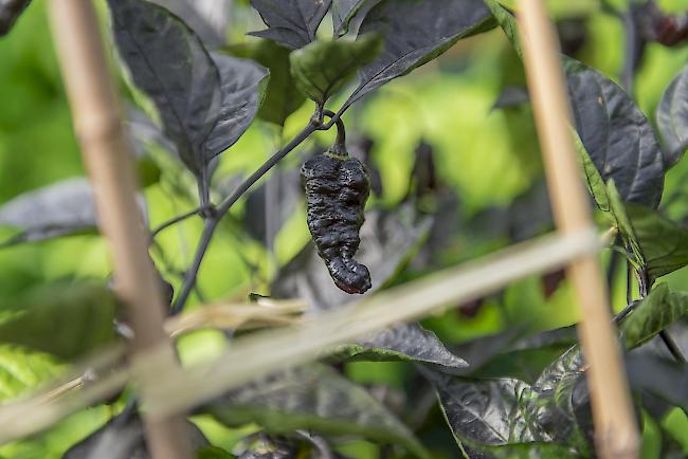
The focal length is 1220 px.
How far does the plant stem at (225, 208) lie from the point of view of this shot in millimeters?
446 millimeters.
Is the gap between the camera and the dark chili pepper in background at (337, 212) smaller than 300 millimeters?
No.
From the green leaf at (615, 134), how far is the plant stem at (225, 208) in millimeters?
149 millimeters.
